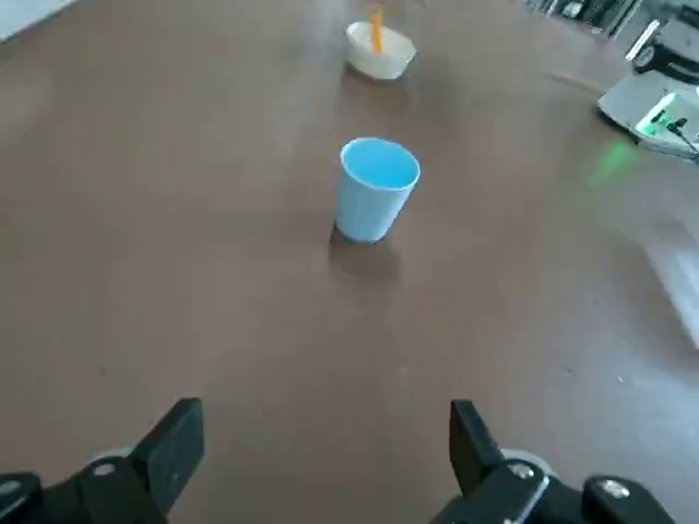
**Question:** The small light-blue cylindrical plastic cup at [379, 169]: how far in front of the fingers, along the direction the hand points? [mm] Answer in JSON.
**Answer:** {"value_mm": 299}

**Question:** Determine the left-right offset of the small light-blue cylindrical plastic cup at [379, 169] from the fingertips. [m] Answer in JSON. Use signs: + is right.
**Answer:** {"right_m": 0.032}

